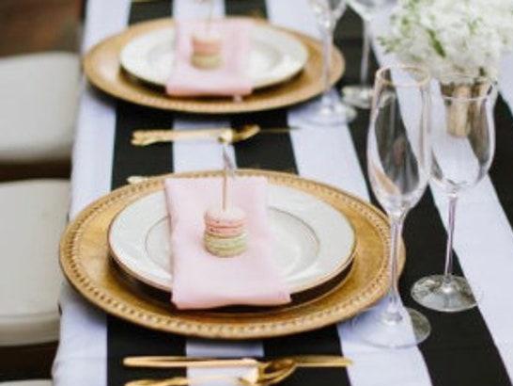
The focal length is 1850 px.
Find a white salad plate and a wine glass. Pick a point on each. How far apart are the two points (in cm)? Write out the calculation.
White salad plate: at (290, 225), depth ≈ 181.0 cm
Wine glass: at (396, 190), depth ≈ 162.5 cm
Offset across the image ≈ 10.0 cm
Depth offset = 181.0 − 162.5 = 18.5 cm
Distance = √(offset across the image² + depth offset²) = √(10.0² + 18.5²) = 21.0 cm
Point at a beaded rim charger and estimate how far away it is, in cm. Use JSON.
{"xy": [225, 322], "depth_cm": 165.5}
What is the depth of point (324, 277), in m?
1.691
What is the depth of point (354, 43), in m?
2.347
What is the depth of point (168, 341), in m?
1.654
